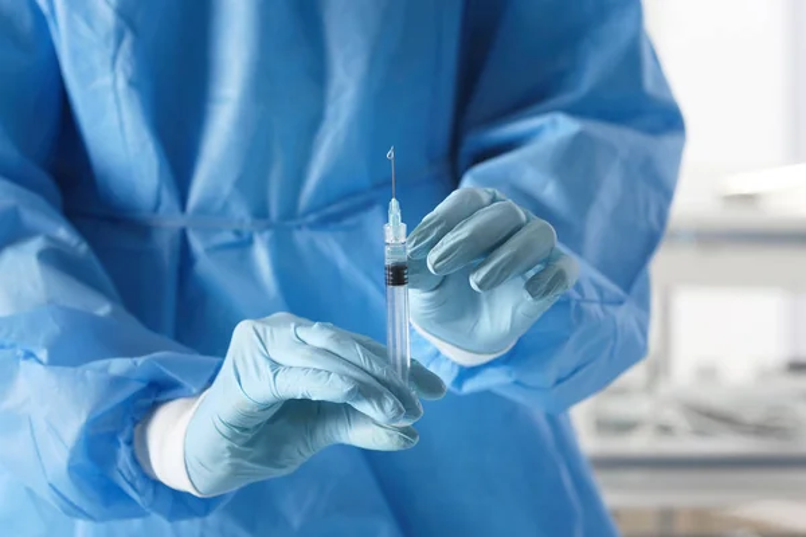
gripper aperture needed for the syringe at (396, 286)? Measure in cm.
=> 1.1 centimetres.
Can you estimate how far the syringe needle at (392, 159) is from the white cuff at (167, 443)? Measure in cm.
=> 24.2 centimetres.
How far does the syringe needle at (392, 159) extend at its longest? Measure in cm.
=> 3.2 centimetres.
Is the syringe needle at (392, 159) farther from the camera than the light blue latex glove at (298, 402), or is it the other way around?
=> The syringe needle.
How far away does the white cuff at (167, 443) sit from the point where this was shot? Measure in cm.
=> 81.8 centimetres.
